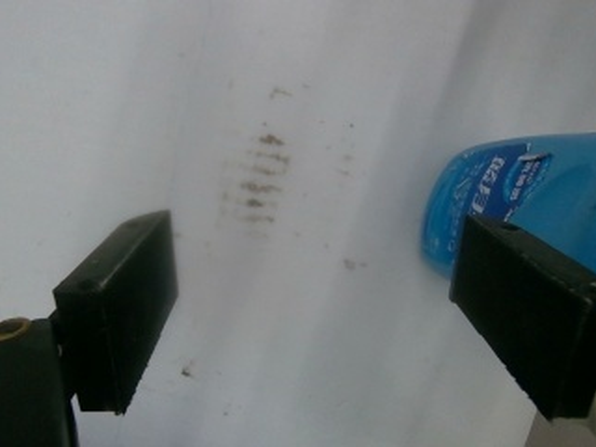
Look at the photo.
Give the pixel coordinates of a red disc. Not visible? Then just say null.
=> null
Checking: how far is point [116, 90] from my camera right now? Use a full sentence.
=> The camera is separated from point [116, 90] by 274 millimetres.
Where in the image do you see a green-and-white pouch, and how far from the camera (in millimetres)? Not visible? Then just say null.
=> null
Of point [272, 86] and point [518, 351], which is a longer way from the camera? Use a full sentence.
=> Measured from the camera, the farther of point [272, 86] and point [518, 351] is point [272, 86].
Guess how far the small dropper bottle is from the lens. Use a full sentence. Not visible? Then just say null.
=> null
